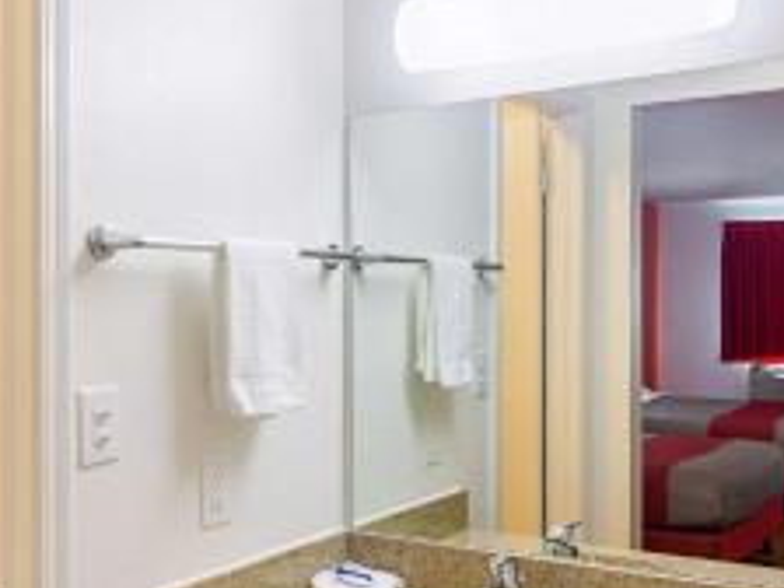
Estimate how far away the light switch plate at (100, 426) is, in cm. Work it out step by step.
Endpoints: (98, 384), (99, 467)
True size: about 12.5 cm
Size in the image = sqrt((99 - 98)^2 + (467 - 384)^2) = 83 px
Focal length: about 950 px
Distance from the camera = focal length * true size / size in the image = 950 * 12.5 / 83 = 143.1 cm
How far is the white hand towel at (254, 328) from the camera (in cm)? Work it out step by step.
Endpoints: (255, 240), (261, 418)
True size: about 29.9 cm
Size in the image = sqrt((261 - 255)^2 + (418 - 240)^2) = 178 px
Distance from the camera = focal length * true size / size in the image = 950 * 29.9 / 178 = 159.6 cm
